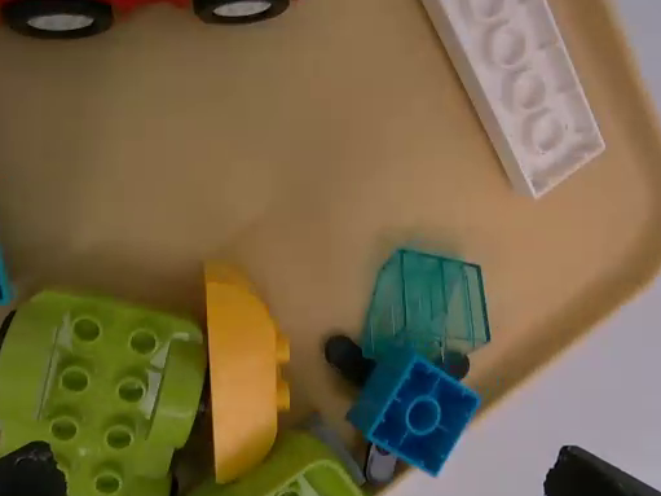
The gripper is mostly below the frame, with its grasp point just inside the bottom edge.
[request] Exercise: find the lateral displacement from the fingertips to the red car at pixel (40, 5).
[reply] 2.6 in to the left
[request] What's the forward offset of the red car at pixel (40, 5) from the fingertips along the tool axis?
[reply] 2.9 in
